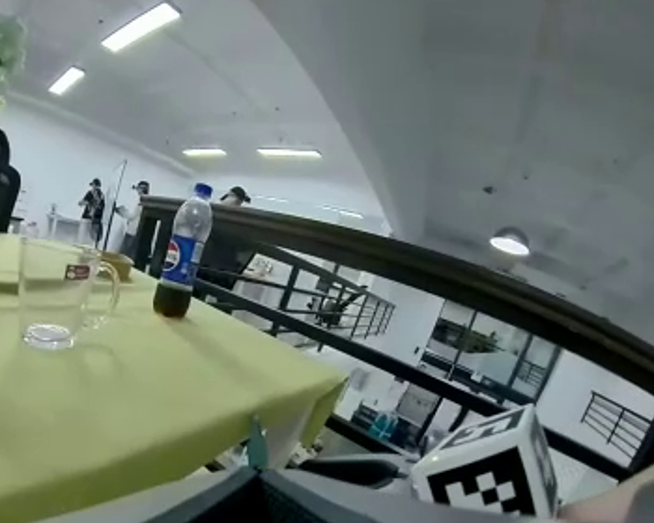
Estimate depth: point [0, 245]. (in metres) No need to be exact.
roughly 0.45 m
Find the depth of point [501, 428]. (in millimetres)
roughly 141 mm
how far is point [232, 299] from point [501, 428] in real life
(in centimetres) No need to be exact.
roughly 68 cm
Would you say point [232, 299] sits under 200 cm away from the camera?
yep
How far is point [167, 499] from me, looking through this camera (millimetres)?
roughly 55 mm
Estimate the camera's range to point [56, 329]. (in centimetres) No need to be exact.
roughly 18 cm
